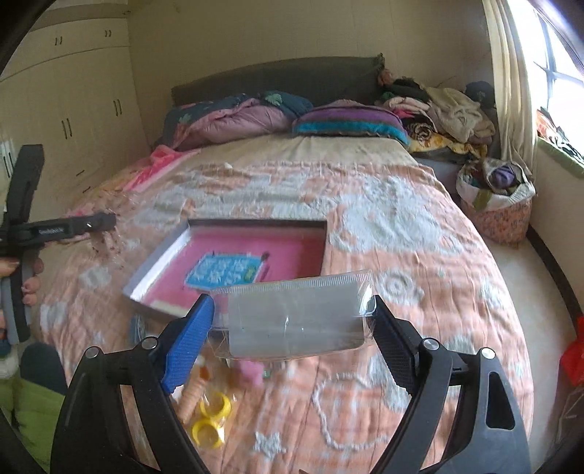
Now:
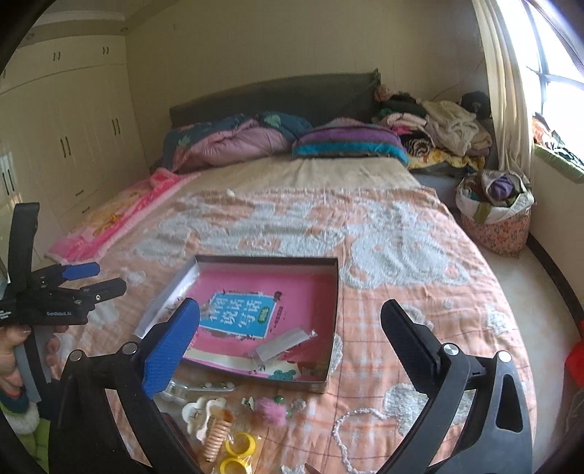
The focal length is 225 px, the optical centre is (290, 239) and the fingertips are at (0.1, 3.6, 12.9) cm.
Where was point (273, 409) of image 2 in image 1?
[250, 367]
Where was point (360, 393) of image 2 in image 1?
[344, 357]
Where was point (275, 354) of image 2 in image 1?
[257, 314]
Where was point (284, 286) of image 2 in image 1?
[272, 247]
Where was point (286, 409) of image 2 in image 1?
[264, 368]
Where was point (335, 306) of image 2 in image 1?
[321, 266]
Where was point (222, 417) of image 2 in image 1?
[199, 374]
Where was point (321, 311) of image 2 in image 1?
[307, 271]
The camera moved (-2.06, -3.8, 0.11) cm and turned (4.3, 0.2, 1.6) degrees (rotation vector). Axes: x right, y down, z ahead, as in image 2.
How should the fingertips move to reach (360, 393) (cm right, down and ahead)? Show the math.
Same point in image 1: (344, 357)
Lens distortion: too large to triangulate
Depth by eye ~ 21.4 cm
Right of the camera ~ 8.5 cm
Down from the camera ~ 18.8 cm
From the fingertips = (right, down, depth) - fingertips = (8.5, 18.8, 21.4) - (0.1, 3.6, 12.9) = (8.4, 15.2, 8.5) cm
Would the fingertips close on that exact spot? no
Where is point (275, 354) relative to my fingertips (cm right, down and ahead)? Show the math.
Same point in image 1: (257, 314)
Lens distortion: too large to triangulate
Depth by eye ~ 25.8 cm
Right of the camera ~ -1.9 cm
Down from the camera ~ 14.7 cm
From the fingertips = (right, down, depth) - fingertips = (-1.9, 14.7, 25.8) - (0.1, 3.6, 12.9) = (-2.0, 11.1, 12.9) cm
Would the fingertips close on that exact spot? no
